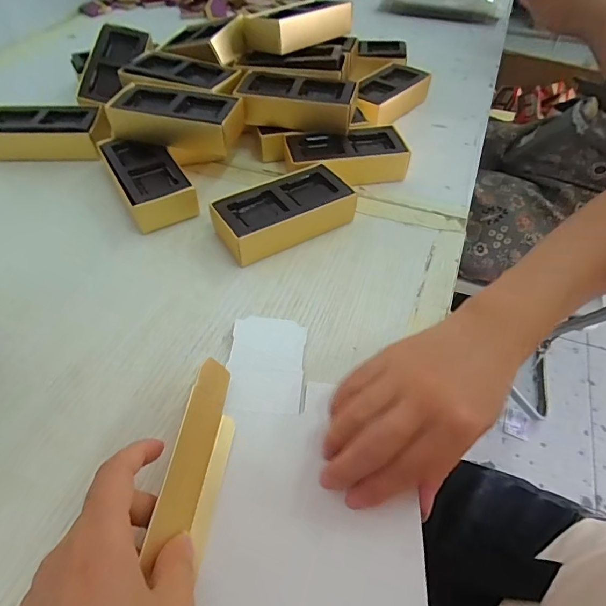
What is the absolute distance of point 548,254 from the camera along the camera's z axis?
28.1 cm

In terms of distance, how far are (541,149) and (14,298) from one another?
76.2cm

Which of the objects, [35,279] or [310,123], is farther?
[310,123]

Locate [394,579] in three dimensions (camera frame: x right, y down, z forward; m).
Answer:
(0.045, 0.137, 0.210)

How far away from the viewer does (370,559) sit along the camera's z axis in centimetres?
21.8

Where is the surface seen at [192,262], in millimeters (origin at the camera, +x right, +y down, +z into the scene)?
(-92, -34, 354)

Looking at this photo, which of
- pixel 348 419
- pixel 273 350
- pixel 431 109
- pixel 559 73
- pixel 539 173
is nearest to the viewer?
pixel 348 419

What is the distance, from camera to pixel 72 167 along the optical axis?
0.44 metres

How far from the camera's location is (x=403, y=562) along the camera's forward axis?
0.21 meters

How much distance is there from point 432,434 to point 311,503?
8.0 centimetres

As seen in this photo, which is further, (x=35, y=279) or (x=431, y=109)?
(x=431, y=109)

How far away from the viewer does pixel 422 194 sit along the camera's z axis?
41.0 centimetres

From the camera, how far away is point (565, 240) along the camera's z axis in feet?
0.95

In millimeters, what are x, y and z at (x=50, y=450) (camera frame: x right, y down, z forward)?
(-153, 89, 258)

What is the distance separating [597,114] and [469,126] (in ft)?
1.03

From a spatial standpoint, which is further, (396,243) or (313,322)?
(396,243)

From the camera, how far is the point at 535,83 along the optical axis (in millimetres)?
1300

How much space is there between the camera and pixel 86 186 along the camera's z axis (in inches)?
16.39

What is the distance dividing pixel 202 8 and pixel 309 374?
29.06 inches

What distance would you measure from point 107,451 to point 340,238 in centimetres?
24.3

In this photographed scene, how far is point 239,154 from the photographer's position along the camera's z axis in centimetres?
45.0

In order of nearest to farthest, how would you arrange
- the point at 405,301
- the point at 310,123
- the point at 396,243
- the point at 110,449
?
the point at 110,449
the point at 405,301
the point at 396,243
the point at 310,123

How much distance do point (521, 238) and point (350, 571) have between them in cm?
59.5
